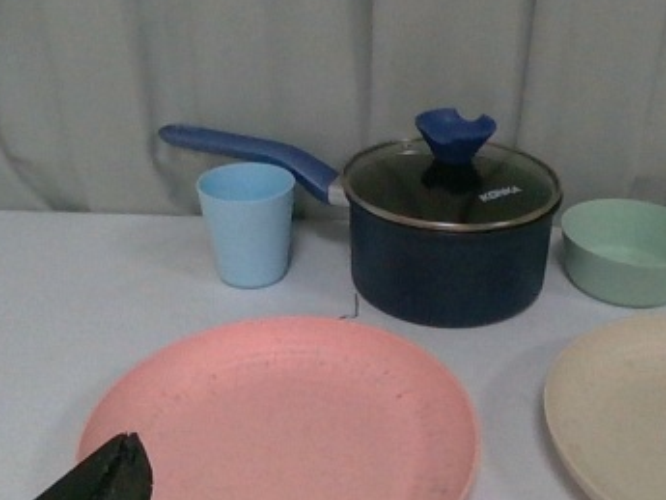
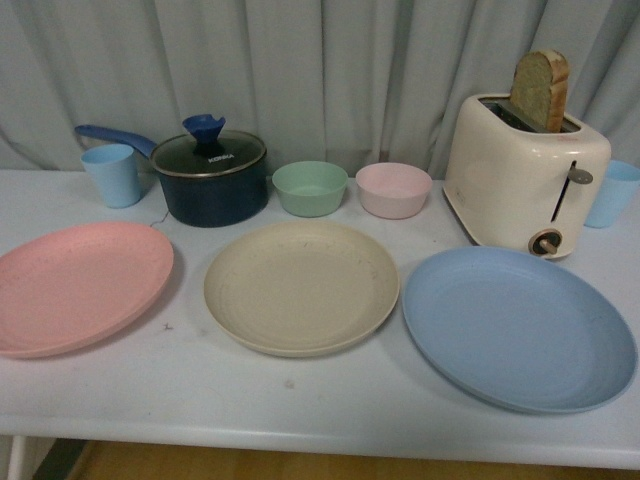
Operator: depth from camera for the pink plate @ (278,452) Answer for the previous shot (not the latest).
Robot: The pink plate @ (278,452) sits about 45.7 centimeters away.
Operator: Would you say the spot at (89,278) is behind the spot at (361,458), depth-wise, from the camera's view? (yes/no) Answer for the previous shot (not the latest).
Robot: yes
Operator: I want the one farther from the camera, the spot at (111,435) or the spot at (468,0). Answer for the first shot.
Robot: The spot at (468,0) is the farther one.
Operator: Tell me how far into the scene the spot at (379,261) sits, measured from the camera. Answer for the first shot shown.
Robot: Roughly 57.4 centimeters from the viewpoint.
